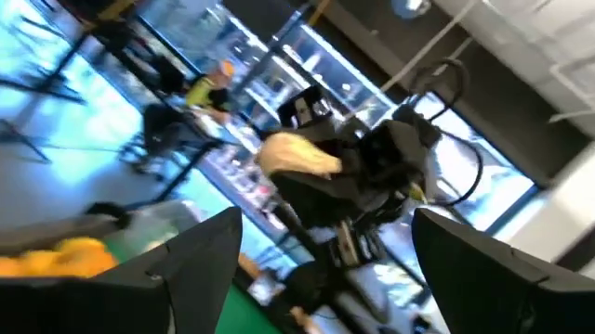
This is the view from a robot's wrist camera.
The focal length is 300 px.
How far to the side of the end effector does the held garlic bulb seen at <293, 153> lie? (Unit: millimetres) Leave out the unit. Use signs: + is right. -15
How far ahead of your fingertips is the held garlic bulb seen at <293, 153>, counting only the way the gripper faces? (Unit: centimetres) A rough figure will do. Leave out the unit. 10
